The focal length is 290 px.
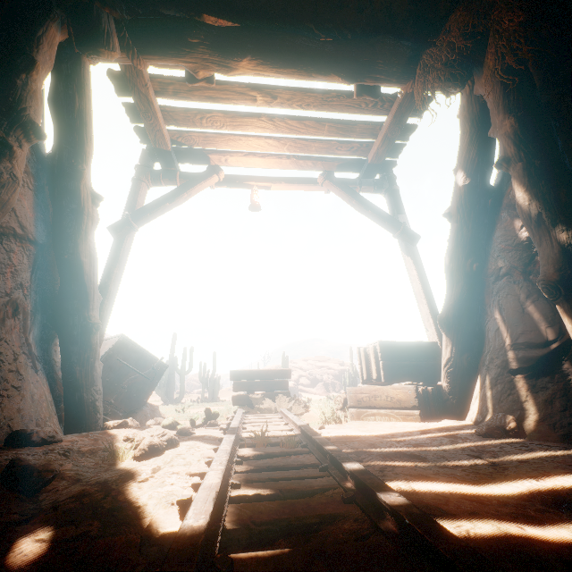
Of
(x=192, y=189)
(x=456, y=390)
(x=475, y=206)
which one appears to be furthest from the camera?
(x=192, y=189)

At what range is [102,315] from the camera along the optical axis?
425 centimetres

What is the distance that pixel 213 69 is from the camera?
10.8 feet

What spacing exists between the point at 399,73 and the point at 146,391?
5.79m

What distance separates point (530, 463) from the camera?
1.89 meters

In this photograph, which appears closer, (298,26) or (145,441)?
(145,441)

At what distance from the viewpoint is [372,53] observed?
319 cm

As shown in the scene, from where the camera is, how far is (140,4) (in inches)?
120

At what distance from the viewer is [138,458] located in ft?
6.82

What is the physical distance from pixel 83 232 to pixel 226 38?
2.60 meters

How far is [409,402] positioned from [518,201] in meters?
2.52

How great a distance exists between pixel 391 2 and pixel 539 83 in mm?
1790

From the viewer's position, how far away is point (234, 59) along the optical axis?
3.15 metres

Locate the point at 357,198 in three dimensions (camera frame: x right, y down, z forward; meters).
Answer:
(1.31, -1.61, 5.28)

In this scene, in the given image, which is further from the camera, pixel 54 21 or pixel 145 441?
pixel 54 21

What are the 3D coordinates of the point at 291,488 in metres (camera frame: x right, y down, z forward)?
(0.03, 1.05, 1.48)

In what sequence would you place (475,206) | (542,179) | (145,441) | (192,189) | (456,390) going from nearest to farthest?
(145,441)
(542,179)
(475,206)
(456,390)
(192,189)

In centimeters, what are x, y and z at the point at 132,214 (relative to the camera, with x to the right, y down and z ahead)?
(-251, -118, 469)

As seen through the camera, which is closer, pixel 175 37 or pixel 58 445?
pixel 58 445

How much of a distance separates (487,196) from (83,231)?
4771 millimetres

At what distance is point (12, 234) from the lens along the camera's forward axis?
8.29ft

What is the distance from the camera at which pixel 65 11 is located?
8.91 ft

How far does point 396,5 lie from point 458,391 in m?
4.54
